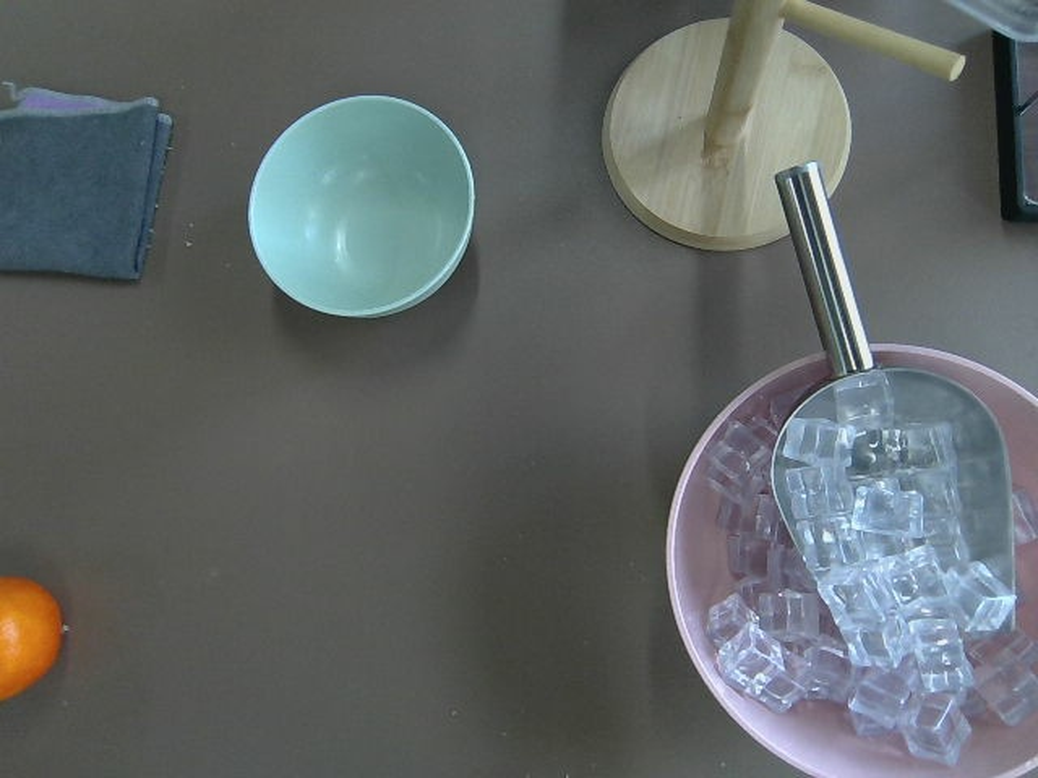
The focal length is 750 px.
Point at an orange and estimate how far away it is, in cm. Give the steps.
Location: (30, 615)
Edge pixels: (31, 581), (31, 684)
Apparent size = 684 - 581 = 103 px
Real size ≈ 6.1 cm
Depth = focal length × real size / apparent size = 750 × 6.1 / 103 = 44.4 cm
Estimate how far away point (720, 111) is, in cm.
42.4
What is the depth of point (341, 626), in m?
0.454
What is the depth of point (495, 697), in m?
0.437
